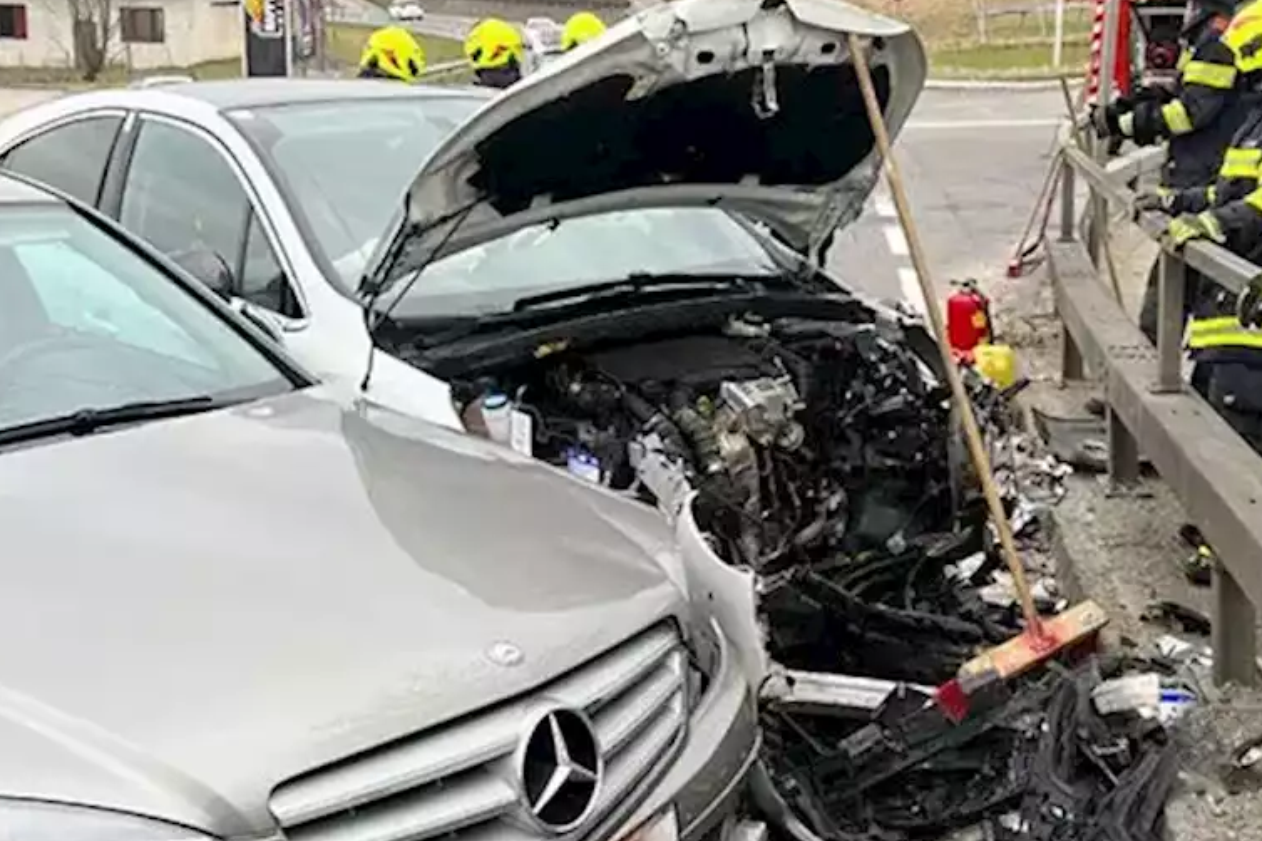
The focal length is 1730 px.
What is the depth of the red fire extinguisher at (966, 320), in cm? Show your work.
Edges: (961, 282), (968, 359)
True size ≈ 35.6 cm
Apparent size = √((968 − 961)² + (359 − 282)²) = 77 px
Depth = focal length × true size / apparent size = 1730 × 35.6 / 77 = 799.8 cm
